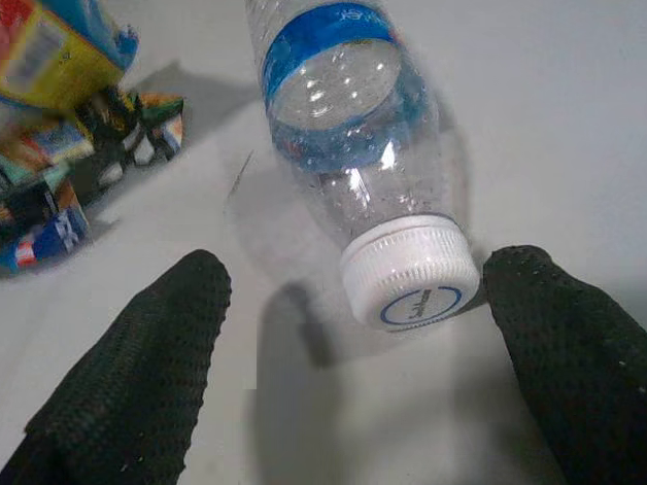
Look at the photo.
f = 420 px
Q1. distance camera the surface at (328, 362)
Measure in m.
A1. 0.113

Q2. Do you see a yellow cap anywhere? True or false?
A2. False

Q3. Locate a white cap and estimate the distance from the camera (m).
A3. (410, 276), 0.086 metres

